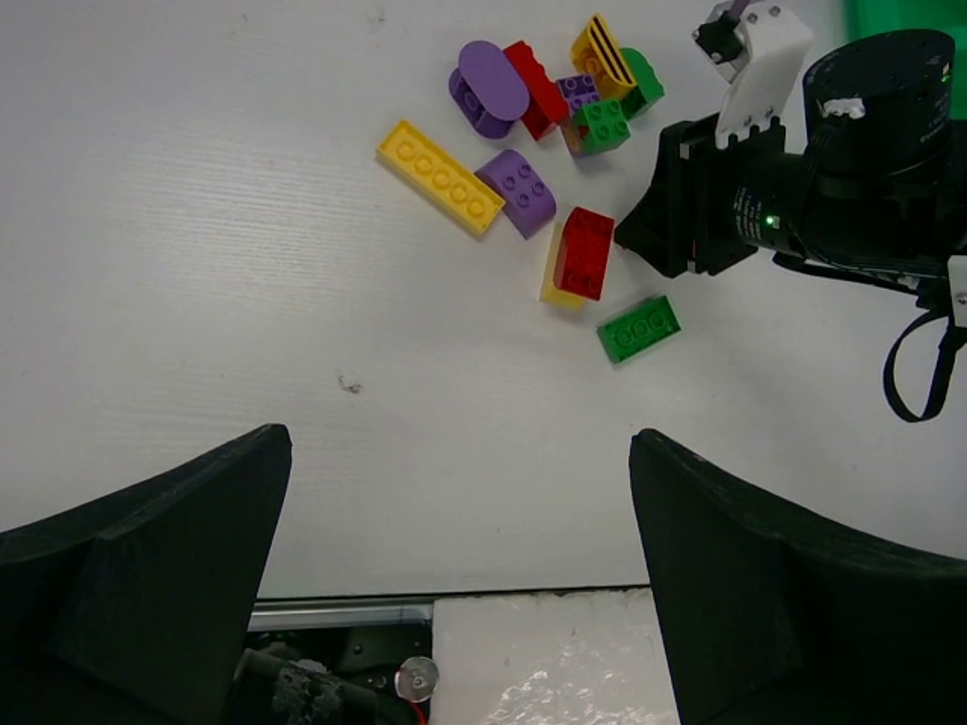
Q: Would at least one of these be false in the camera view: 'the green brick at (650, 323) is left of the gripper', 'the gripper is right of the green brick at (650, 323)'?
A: yes
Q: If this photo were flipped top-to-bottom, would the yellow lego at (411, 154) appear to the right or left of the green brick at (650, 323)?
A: left
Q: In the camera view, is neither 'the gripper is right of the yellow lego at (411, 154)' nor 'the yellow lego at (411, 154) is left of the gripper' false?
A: yes
